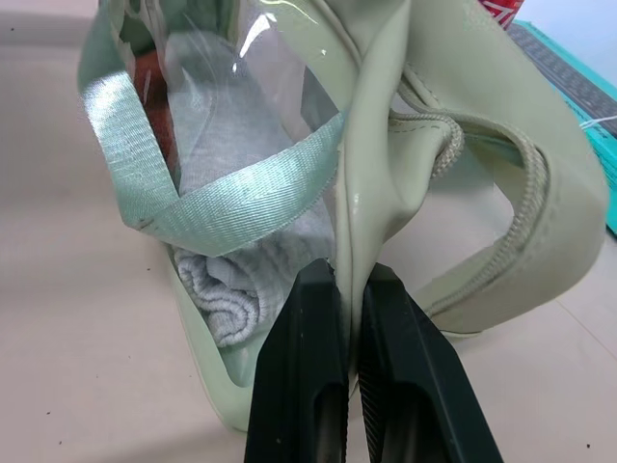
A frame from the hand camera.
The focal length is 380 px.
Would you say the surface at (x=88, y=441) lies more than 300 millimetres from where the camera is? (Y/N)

N

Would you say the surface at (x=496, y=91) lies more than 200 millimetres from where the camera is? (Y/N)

N

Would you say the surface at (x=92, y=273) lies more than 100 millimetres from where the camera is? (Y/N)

Y

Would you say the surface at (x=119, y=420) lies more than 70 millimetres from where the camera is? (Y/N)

Y

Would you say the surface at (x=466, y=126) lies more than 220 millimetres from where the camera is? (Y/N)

N

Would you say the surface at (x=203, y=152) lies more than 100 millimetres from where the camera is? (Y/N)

Y

